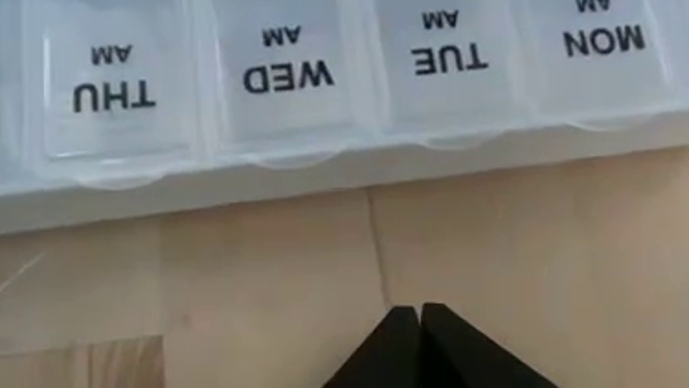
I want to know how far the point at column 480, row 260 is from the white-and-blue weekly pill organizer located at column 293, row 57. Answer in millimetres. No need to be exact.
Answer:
53 millimetres.
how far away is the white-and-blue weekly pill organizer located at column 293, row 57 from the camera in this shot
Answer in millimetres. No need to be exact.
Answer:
97 millimetres.
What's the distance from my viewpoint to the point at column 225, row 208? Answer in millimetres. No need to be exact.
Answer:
116 millimetres.
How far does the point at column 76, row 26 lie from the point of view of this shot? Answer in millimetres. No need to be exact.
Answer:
99 millimetres.
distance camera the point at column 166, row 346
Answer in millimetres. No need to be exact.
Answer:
106 millimetres.
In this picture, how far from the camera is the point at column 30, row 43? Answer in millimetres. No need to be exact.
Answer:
98 millimetres.
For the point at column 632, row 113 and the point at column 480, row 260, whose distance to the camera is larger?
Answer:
The point at column 480, row 260.
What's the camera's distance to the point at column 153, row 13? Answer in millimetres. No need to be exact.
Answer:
99 millimetres.
